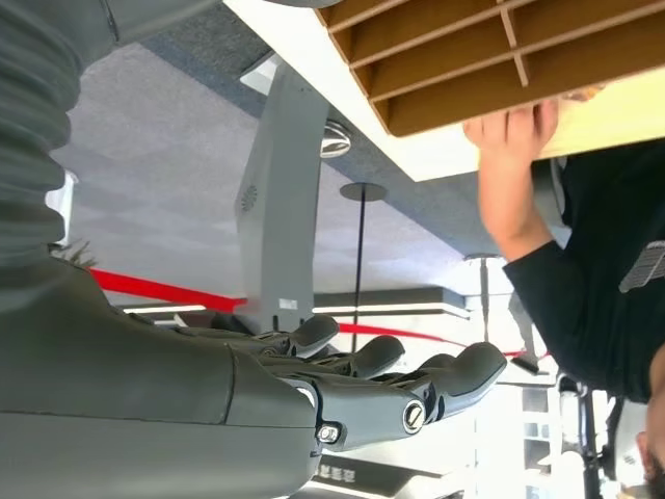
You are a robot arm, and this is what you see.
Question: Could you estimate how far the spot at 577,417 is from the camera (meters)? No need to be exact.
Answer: roughly 1.78m

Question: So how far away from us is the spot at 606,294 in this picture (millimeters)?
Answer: roughly 687mm

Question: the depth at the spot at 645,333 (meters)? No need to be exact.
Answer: roughly 0.64m

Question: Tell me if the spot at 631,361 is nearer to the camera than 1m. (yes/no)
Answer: yes

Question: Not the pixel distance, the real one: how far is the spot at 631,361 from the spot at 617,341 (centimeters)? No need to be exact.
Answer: roughly 3cm

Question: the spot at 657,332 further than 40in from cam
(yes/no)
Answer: no

